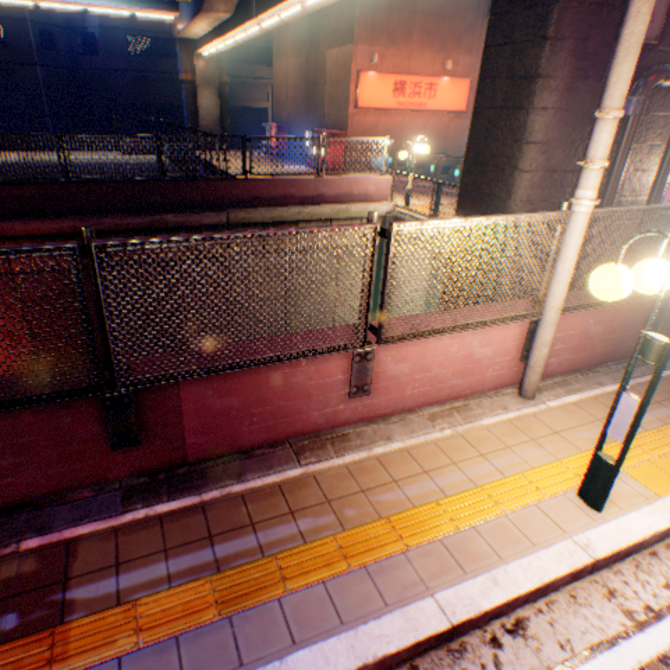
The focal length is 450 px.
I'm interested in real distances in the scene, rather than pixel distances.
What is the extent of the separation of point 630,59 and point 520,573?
4.38 meters

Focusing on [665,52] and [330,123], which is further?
[330,123]

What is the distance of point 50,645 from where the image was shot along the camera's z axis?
273 centimetres

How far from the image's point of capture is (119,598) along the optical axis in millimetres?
3044

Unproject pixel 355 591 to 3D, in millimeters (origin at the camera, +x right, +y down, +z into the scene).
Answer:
(138, 1842, 3250)

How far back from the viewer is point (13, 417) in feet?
10.8

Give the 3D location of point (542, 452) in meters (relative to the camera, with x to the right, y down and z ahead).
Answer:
(2.13, 1.21, 4.78)

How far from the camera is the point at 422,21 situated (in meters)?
21.9

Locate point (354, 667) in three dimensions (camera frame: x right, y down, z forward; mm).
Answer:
(110, 2062, 2807)

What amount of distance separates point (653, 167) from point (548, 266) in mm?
4350

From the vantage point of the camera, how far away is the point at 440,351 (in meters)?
5.00

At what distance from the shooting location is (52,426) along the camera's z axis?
11.3 feet

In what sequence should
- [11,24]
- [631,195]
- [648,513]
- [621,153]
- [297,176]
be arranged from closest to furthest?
[648,513] → [621,153] → [631,195] → [297,176] → [11,24]

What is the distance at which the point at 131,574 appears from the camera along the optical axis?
3.20 meters

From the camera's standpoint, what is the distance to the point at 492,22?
6.49m

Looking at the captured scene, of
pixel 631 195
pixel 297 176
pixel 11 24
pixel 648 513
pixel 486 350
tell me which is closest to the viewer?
pixel 648 513

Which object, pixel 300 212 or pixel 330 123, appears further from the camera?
pixel 330 123

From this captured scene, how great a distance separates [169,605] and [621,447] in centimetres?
367

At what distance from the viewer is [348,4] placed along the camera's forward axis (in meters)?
20.7

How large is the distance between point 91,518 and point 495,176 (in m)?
6.76

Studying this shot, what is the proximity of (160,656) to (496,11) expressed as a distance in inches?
324

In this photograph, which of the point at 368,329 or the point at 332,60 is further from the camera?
the point at 332,60

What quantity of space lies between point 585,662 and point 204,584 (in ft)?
8.78
